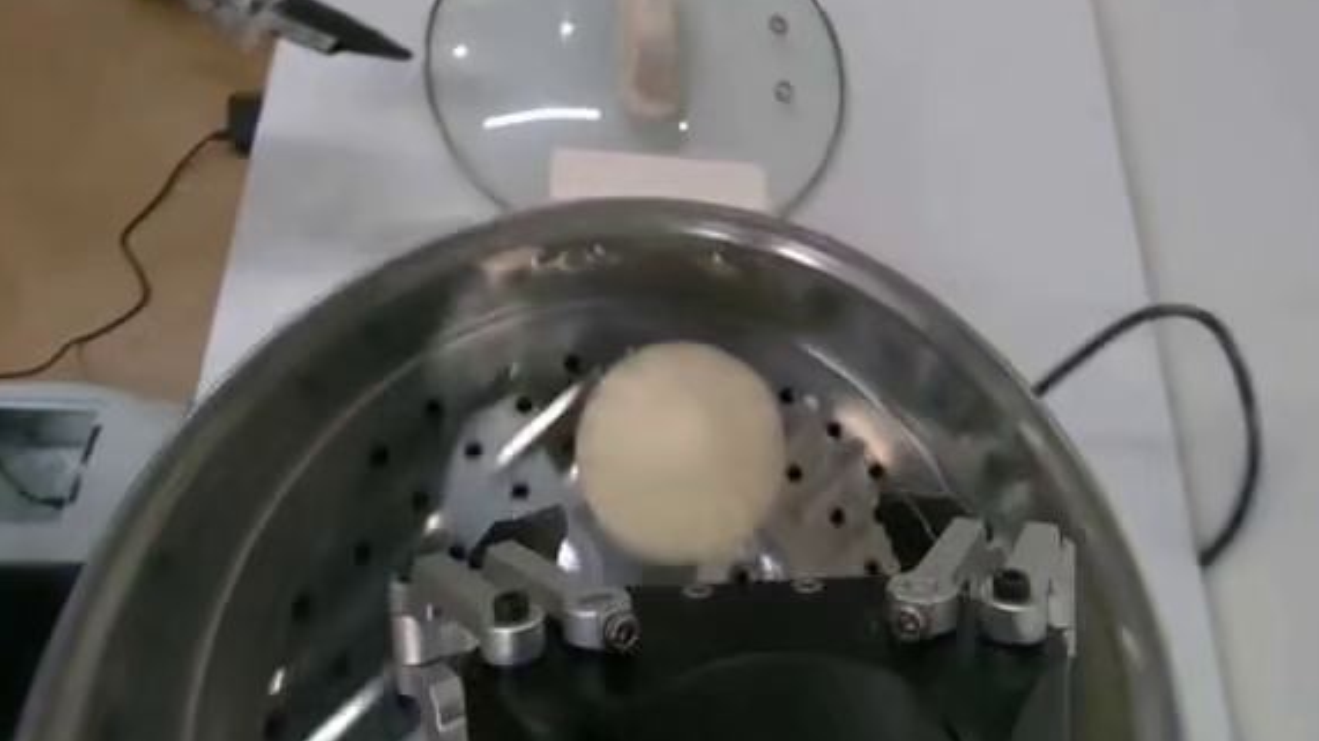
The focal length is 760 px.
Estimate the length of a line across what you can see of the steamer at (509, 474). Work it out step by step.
Physical size ≈ 26.8 cm
Opposite edges: (146, 476), (1086, 473)
Apparent size = √((1086 − 146)² + (476 − 473)²) = 940 px
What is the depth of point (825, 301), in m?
0.263
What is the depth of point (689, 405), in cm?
24.1
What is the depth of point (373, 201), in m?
0.455
